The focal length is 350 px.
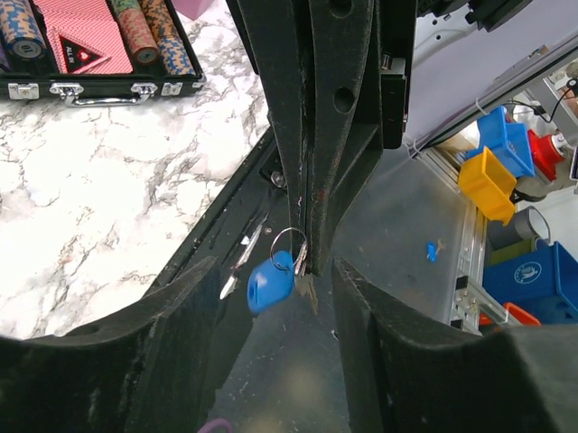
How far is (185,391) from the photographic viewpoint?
3.66 inches

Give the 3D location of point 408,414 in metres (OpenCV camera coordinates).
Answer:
(0.019, 0.031, 0.056)

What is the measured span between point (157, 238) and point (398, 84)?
385mm

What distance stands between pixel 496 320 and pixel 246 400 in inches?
24.70

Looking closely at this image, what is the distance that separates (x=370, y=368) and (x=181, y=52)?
0.57 metres

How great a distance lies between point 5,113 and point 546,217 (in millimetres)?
3267

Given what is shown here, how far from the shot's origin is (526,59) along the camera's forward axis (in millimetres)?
661

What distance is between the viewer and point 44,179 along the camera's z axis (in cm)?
41.1

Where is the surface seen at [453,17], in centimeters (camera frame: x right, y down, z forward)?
(19.8, -24.8, 42.6)

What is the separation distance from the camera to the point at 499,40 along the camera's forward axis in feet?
2.17

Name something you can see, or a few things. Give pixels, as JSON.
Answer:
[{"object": "keyring", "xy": [284, 239]}, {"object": "keys", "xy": [308, 290]}]

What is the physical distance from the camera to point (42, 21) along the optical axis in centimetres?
45.4

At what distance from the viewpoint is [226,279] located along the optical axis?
492 mm

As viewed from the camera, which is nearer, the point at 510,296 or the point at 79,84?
the point at 79,84

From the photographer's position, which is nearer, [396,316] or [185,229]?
[396,316]

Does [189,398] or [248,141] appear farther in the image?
[248,141]

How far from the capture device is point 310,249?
0.16 metres

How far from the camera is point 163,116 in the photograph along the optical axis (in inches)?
20.84
